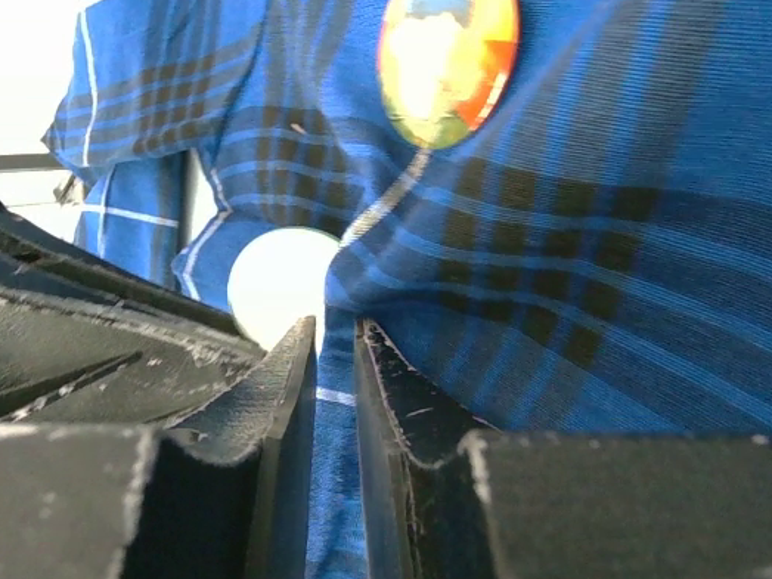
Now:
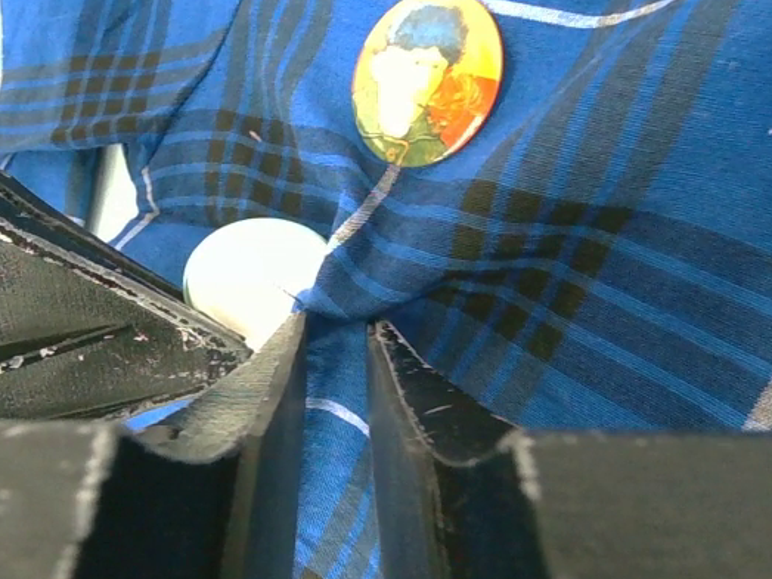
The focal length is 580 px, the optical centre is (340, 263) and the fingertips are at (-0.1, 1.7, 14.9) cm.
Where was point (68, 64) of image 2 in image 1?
[141, 77]
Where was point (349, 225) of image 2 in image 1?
[366, 218]
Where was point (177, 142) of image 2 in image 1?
[233, 142]
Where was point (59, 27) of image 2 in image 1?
[131, 43]
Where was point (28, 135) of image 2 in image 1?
[117, 149]
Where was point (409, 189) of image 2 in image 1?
[436, 174]
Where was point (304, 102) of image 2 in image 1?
[333, 90]
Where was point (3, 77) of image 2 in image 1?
[97, 97]
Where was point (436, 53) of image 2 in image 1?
[448, 19]
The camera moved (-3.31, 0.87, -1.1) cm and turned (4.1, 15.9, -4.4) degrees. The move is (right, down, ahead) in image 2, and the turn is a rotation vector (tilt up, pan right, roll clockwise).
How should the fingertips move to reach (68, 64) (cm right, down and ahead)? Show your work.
In image 1: (141, 77)
Lens distortion: small
Corrected for the turn = (141, 77) rotated by (-4.1, -15.9, 4.4) degrees = (-40, 76)
Disparity in x = -40 - 68 = -108 px
Pixels from centre = -40 - 340 = -380 px
Depth = (focal length * move right - pixels from centre * move ahead) / disparity = (580 * (-3.31) - (-380) * (-1.1)) / (-108) = (-1919.8 - 418) / (-108) = -2337.8 / (-108) = 21.6 cm
Right of the camera = (x - centre x) * depth / focal length = (68 - 340) * 21.6 / 580 = -10.1 cm
Down from the camera = (y - centre y) * depth / focal length = (64 - 263) * 21.6 / 580 = -7.4 cm
From the fingertips = (right, down, depth) - fingertips = (-10.1, -7.4, 21.6) - (-0.1, 1.7, 14.9) = (-10.0, -9.1, 6.7) cm
Is that point where the fingertips would close? no
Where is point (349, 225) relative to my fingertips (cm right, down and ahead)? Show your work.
In image 1: (366, 218)
Lens distortion: small
Corrected for the turn = (366, 218) rotated by (-4.1, -15.9, 4.4) degrees = (205, 255)
Disparity in x = 205 - 349 = -144 px
Pixels from centre = 205 - 340 = -135 px
Depth = (focal length * move right - pixels from centre * move ahead) / disparity = (580 * (-3.31) - (-135) * (-1.1)) / (-144) = (-1919.8 - 148.5) / (-144) = -2068.3 / (-144) = 14.4 cm
Right of the camera = (x - centre x) * depth / focal length = (349 - 340) * 14.4 / 580 = 0.2 cm
Down from the camera = (y - centre y) * depth / focal length = (225 - 263) * 14.4 / 580 = -0.9 cm
From the fingertips = (right, down, depth) - fingertips = (0.2, -0.9, 14.4) - (-0.1, 1.7, 14.9) = (0.3, -2.6, -0.5) cm
Is that point where the fingertips would close? no
